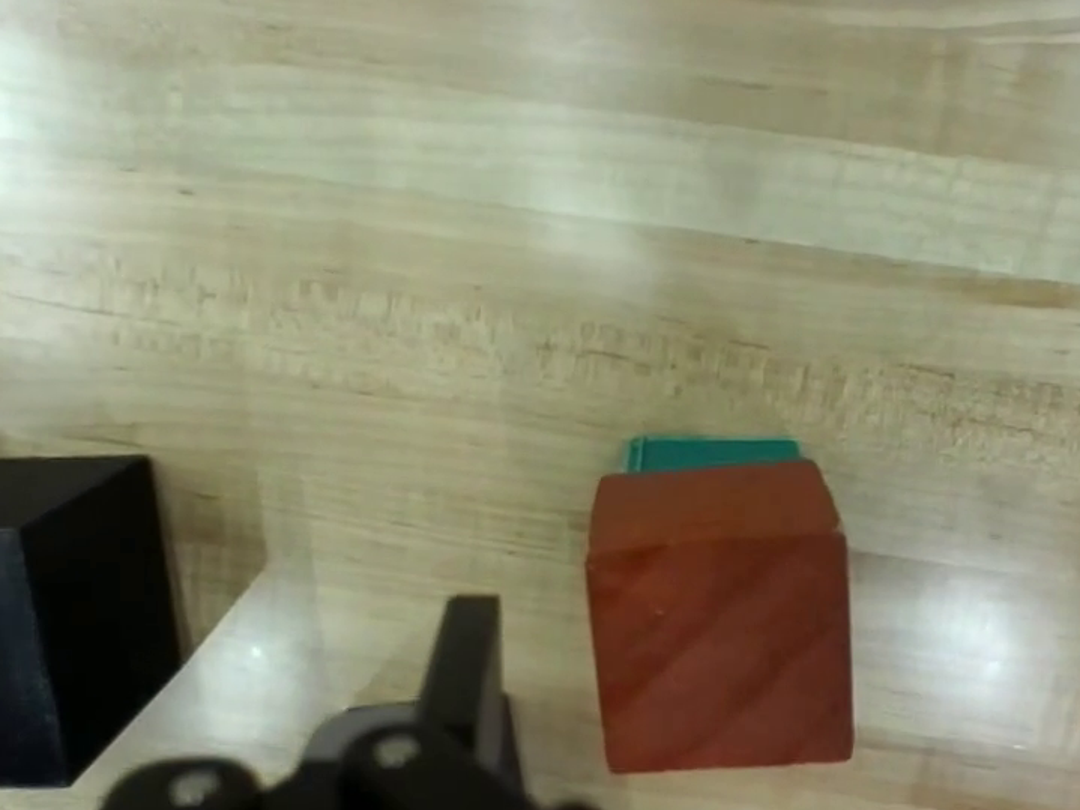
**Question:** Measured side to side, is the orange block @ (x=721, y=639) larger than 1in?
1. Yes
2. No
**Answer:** 1.

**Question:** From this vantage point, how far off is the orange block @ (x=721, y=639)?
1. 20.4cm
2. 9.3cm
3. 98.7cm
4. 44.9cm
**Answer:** 1.

